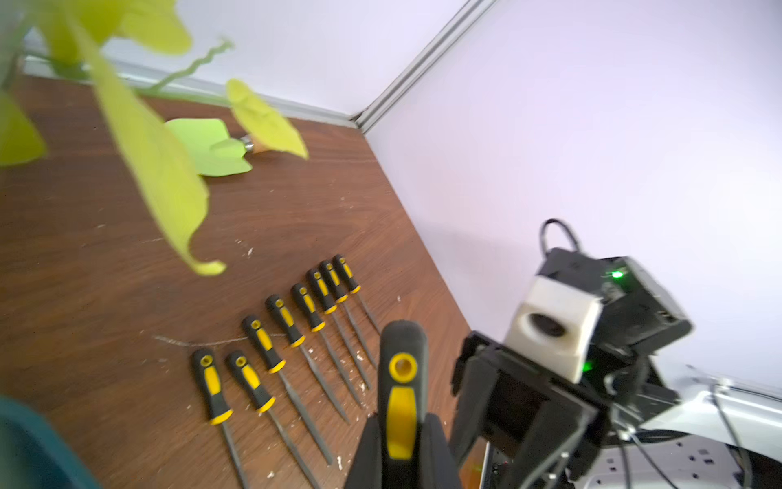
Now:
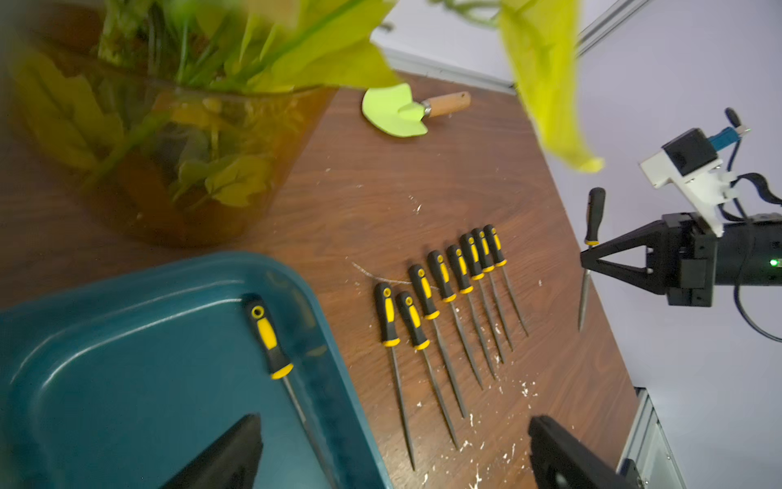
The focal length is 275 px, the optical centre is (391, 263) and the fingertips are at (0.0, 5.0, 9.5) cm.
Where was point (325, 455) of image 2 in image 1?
out of view
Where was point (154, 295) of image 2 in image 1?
out of view
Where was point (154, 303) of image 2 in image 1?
out of view
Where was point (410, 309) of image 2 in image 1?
[244, 370]
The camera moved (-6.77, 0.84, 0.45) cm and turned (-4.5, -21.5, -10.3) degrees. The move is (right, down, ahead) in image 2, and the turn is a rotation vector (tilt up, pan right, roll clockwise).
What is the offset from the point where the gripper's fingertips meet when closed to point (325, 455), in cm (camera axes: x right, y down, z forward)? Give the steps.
In image 1: out of view, so can't triangulate
Estimated depth: about 22.2 cm
Right of the camera: about -5.4 cm
Down from the camera: about 14.5 cm
Offset = (right, down, depth) - fingertips = (-5.4, 14.5, 22.2) - (0.0, 5.0, 9.5) = (-5.4, 9.5, 12.7) cm
Between the fingers? no
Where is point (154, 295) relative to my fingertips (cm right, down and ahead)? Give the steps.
In image 1: out of view, so can't triangulate
Estimated depth: about 16.3 cm
Right of the camera: about -14.1 cm
Down from the camera: about 1.7 cm
Offset = (right, down, depth) - fingertips = (-14.1, 1.7, 16.3) - (0.0, 5.0, 9.5) = (-14.1, -3.3, 6.8) cm
Between the fingers? no
